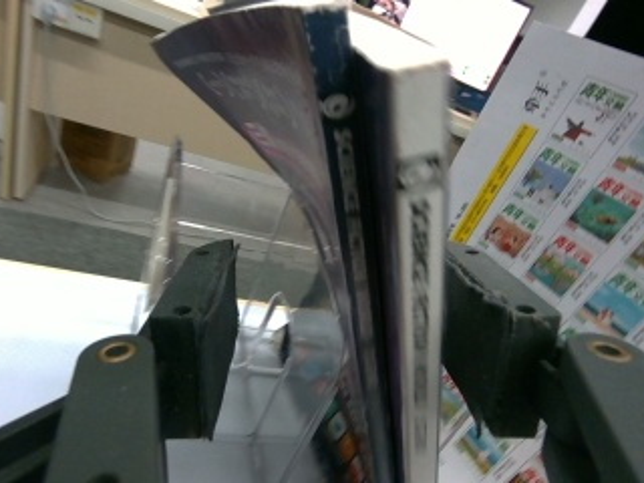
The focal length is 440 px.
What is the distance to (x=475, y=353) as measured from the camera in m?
0.083

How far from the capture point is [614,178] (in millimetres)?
225

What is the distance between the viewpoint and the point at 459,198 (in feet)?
0.919

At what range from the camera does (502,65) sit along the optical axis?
1.834 m

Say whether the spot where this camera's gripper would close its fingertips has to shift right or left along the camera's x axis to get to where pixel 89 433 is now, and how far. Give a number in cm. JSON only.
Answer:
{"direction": "left", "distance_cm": 3.0}

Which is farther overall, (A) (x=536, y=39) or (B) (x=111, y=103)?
(B) (x=111, y=103)

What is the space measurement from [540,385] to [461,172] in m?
0.218

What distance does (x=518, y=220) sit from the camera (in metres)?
0.258

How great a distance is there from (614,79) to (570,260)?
92 millimetres

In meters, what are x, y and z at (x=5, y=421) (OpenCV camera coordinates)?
(-0.164, 0.093, 0.214)

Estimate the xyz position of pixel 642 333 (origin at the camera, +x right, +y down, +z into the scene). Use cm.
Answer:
(15.0, 4.3, 21.2)

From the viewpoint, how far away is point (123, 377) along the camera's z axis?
5.9 centimetres

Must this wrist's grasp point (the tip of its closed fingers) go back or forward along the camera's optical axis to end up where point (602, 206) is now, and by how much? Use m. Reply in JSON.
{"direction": "forward", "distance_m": 0.114}

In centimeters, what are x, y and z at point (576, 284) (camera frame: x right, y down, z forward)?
(13.3, 2.3, 23.5)

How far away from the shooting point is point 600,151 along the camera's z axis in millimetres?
228

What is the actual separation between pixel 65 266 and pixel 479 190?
1288 mm

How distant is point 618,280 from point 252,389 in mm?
223

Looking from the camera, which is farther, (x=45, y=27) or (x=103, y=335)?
(x=45, y=27)

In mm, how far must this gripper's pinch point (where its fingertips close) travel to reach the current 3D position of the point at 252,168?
1449

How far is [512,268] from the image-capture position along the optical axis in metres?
0.260

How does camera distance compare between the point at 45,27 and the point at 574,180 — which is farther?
the point at 45,27

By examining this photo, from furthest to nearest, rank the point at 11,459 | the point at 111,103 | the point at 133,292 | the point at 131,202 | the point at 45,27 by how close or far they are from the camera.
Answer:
the point at 131,202 → the point at 111,103 → the point at 45,27 → the point at 133,292 → the point at 11,459

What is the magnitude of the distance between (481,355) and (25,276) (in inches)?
12.83

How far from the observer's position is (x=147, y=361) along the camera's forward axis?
0.206ft

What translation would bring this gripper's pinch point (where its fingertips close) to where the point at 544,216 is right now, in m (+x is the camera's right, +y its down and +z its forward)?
(0.120, -0.022, 0.134)

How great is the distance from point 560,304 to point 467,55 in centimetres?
180.4

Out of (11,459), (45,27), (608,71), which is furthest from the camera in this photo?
(45,27)
